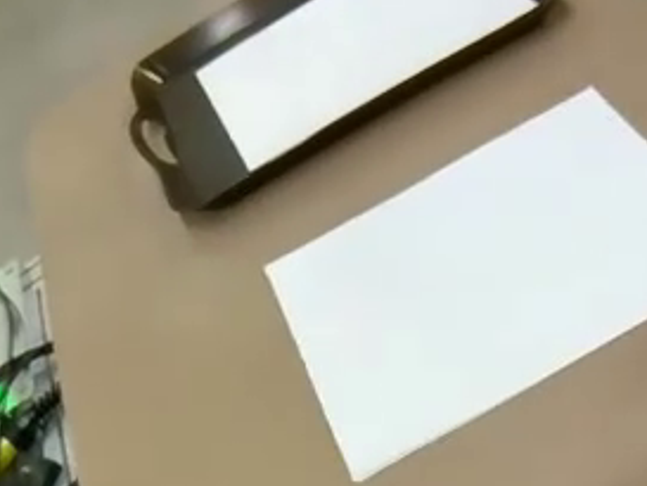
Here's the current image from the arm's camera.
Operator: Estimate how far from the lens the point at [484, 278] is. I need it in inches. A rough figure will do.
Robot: 23 inches
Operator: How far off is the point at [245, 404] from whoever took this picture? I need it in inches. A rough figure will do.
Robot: 23 inches
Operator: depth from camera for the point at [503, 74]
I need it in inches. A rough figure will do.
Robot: 28 inches
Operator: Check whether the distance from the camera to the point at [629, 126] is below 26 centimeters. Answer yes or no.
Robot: no
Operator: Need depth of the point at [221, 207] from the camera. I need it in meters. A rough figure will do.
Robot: 0.74 meters
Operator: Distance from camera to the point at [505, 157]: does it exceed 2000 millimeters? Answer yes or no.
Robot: no
